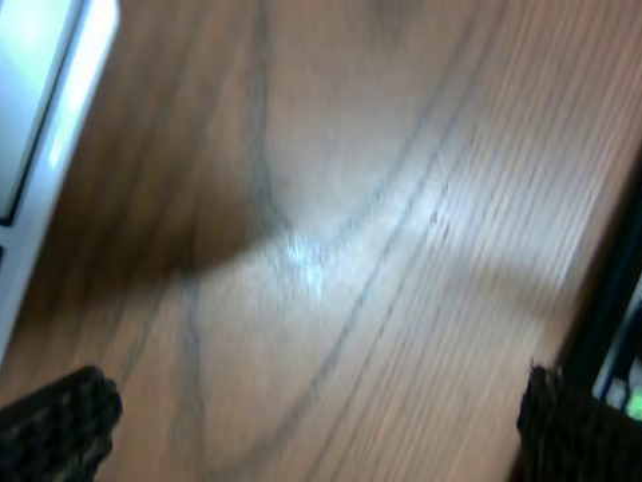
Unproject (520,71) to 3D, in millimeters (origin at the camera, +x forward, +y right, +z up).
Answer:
(181, 84, 71)

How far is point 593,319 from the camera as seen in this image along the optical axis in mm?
228

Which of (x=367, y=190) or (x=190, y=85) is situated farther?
(x=367, y=190)

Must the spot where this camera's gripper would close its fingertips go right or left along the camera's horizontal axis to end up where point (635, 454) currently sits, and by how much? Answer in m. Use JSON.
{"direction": "right", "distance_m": 0.048}

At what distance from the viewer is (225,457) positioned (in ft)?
0.56

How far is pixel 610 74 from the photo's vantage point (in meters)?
0.20

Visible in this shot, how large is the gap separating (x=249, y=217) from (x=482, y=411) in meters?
0.16

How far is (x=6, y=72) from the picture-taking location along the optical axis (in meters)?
0.11

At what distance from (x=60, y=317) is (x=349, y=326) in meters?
0.10

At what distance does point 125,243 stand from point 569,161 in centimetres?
19.4

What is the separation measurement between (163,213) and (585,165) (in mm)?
191

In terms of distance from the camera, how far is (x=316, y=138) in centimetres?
15.5

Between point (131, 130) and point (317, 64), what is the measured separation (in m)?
0.07

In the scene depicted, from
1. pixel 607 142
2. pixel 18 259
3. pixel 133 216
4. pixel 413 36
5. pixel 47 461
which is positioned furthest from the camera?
pixel 607 142

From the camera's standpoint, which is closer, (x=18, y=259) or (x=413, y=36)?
(x=18, y=259)

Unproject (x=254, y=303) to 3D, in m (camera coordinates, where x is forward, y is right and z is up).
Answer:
(0.161, -0.024, -0.023)

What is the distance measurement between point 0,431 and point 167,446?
10.8 cm

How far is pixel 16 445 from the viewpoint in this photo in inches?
2.70

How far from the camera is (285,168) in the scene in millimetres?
154

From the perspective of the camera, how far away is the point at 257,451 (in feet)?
0.58

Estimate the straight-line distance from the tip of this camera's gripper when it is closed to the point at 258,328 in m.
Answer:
0.07

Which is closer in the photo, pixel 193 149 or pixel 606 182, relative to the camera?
pixel 193 149

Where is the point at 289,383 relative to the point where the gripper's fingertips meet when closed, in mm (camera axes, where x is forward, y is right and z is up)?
(78, -12, -23)

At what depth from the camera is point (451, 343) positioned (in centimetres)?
20.0

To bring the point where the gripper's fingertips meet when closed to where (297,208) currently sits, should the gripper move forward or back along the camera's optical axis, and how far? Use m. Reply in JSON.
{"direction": "forward", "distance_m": 0.063}

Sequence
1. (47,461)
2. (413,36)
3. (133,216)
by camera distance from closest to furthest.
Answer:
1. (47,461)
2. (133,216)
3. (413,36)

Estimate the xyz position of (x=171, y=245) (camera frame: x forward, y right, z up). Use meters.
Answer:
(0.145, -0.050, -0.002)
